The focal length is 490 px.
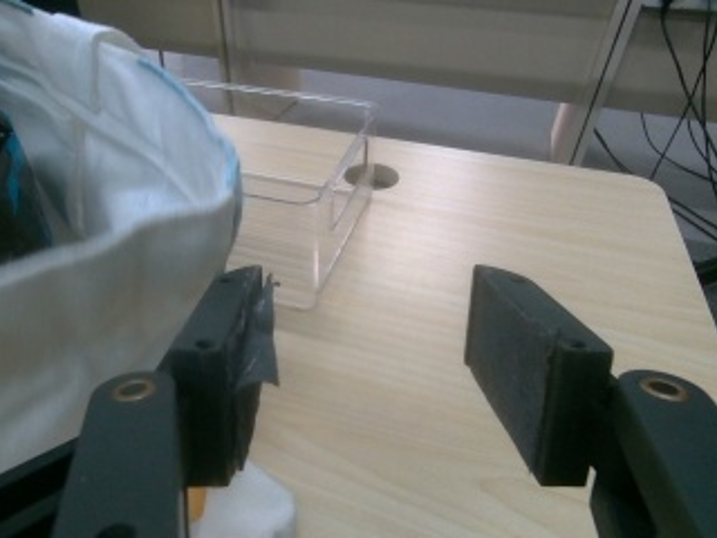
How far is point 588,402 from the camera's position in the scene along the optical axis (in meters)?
0.074

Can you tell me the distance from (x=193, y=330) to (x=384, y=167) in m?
0.404

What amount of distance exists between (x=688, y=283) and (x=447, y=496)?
0.797 ft

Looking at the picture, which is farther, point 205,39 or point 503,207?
point 205,39

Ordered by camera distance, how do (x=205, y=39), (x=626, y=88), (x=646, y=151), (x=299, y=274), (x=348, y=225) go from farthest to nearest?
(x=646, y=151), (x=205, y=39), (x=626, y=88), (x=348, y=225), (x=299, y=274)

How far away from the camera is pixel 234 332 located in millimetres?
77

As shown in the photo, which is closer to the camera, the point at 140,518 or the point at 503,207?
the point at 140,518

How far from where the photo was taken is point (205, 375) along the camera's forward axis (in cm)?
7.0

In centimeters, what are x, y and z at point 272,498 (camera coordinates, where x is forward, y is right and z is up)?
(21.4, -3.9, -10.2)

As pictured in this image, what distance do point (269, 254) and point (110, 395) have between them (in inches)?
11.23

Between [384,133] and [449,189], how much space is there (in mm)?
1674

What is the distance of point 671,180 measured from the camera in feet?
5.862

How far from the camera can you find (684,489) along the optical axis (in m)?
0.053

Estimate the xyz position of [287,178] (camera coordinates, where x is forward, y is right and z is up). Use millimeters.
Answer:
(437, -64, 82)

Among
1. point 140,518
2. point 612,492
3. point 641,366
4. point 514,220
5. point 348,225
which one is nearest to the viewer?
point 140,518

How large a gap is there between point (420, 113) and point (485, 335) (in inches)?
88.42

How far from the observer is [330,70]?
1.619 metres

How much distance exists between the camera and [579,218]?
409 mm

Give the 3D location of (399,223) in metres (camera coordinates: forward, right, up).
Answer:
(0.391, 0.032, 0.036)

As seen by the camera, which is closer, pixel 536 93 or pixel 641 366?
pixel 641 366

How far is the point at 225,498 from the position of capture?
212mm

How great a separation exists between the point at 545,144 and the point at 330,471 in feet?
6.642

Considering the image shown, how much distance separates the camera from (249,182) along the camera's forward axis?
0.426m
